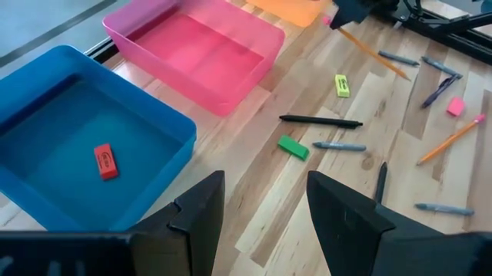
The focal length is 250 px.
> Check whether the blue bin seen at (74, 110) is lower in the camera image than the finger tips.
No.
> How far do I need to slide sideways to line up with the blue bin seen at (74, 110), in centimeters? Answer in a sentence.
The lateral move that lines the hand up with the blue bin seen at (74, 110) is 28.2cm left.
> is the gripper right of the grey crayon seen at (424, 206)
no
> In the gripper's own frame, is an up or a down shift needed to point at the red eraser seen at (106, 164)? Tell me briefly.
Shift down.
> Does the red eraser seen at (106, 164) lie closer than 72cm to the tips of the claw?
yes
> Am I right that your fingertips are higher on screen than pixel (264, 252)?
Yes.
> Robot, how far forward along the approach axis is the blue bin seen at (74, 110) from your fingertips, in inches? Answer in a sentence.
Along where the gripper points, the separation between its tips and the blue bin seen at (74, 110) is 11.1in.
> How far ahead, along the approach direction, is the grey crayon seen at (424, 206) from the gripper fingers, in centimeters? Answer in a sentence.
The forward offset of the grey crayon seen at (424, 206) from the gripper's fingertips along the gripper's pointing direction is 21.6cm.
